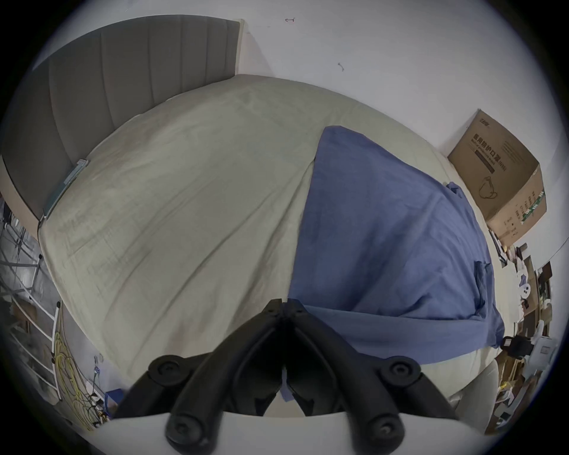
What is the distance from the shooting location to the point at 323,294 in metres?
0.147

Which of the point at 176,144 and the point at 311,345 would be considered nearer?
the point at 311,345

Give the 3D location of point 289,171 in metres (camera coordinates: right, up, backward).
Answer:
(0.007, 0.081, -0.230)

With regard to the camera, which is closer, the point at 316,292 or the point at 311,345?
the point at 311,345

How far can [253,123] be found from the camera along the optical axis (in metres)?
0.297

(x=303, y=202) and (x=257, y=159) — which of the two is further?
(x=257, y=159)

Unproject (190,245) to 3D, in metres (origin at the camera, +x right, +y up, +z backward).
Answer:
(-0.092, -0.017, -0.147)

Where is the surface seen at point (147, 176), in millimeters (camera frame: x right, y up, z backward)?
(-196, 74, -182)

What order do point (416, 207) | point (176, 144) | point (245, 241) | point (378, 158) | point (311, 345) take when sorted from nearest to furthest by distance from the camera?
point (311, 345), point (245, 241), point (176, 144), point (416, 207), point (378, 158)

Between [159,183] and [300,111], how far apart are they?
0.393 meters

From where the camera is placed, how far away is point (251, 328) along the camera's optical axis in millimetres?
73

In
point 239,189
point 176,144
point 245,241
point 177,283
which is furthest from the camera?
point 176,144

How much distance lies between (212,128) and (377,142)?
0.415 m

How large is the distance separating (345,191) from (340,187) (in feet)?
0.035

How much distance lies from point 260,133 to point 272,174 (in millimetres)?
122

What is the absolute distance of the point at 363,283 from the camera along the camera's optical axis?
0.159 meters

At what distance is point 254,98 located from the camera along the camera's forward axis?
0.402 meters

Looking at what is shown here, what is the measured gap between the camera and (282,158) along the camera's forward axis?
24.5 cm

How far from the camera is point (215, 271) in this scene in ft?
0.458

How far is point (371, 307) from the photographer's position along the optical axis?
0.470 feet

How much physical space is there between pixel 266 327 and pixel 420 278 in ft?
0.702

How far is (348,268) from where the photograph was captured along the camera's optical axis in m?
0.167

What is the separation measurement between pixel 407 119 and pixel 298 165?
104.3 centimetres
